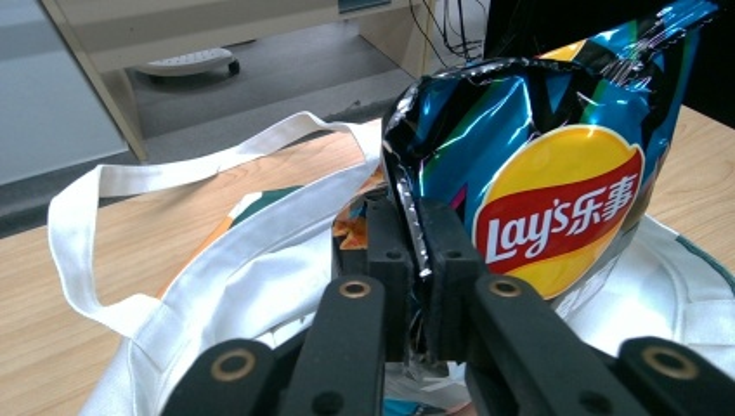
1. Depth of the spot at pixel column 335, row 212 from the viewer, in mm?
Somewhere near 262 millimeters.
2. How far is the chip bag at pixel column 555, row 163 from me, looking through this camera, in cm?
It's roughly 11.2 centimeters from the lens.
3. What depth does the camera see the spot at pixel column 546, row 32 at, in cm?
Estimated at 133.3 centimeters.
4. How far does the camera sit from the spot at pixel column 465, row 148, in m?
Approximately 0.101 meters.
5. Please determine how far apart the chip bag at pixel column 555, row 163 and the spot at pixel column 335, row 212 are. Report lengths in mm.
About 170 millimeters apart.
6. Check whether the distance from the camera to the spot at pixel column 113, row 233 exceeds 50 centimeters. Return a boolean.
false
